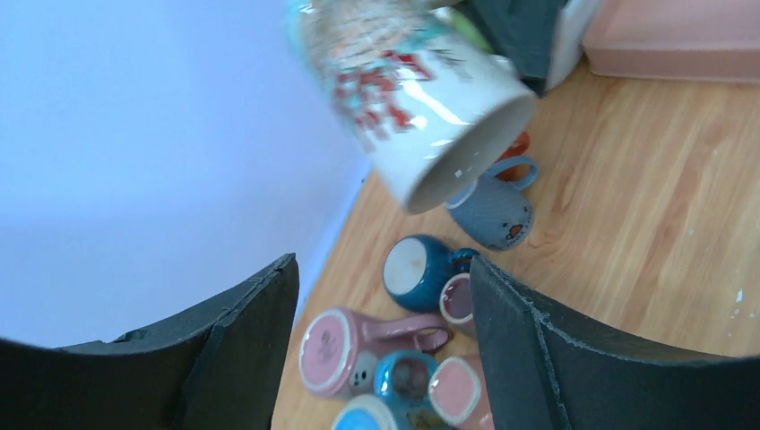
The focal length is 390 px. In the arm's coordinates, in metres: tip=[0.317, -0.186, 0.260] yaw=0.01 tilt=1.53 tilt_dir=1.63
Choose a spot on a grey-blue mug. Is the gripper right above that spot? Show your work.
Grey-blue mug: at (489, 208)
Spot straight below the gripper: (625, 372)
Offset right in the image ≈ -0.049 m
Offset up in the image ≈ 0.145 m
Image right, in the arm's axes = (cos(yaw), sin(yaw)) = (cos(0.01), sin(0.01)) = (1.000, 0.010)
Image up, in the arm's axes = (-sin(yaw), cos(yaw)) = (-0.010, 1.000)
Move = offset right * image right + offset up * image up = -0.049 * (1.000, 0.010) + 0.145 * (-0.010, 1.000) = (-0.050, 0.145) m
New position = tip + move = (0.317, -0.186) + (-0.050, 0.145) = (0.267, -0.041) m
Length of the move = sqrt((-0.050)^2 + 0.145^2) = 0.153 m
Lined up (within 0.02 m)? 0.153 >= 0.02, so no
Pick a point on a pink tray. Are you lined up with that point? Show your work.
Pink tray: at (666, 39)
Spot straight below the gripper: (625, 372)
Offset right in the image ≈ 0.133 m
Offset up in the image ≈ 0.265 m
Image right, in the arm's axes = (cos(yaw), sin(yaw)) = (cos(0.01), sin(0.01)) = (1.000, 0.010)
Image up, in the arm's axes = (-sin(yaw), cos(yaw)) = (-0.010, 1.000)
Move = offset right * image right + offset up * image up = 0.133 * (1.000, 0.010) + 0.265 * (-0.010, 1.000) = (0.130, 0.266) m
New position = tip + move = (0.317, -0.186) + (0.130, 0.266) = (0.447, 0.080) m
Length of the move = sqrt(0.130^2 + 0.266^2) = 0.296 m
Lined up (within 0.02 m)? 0.296 >= 0.02, so no
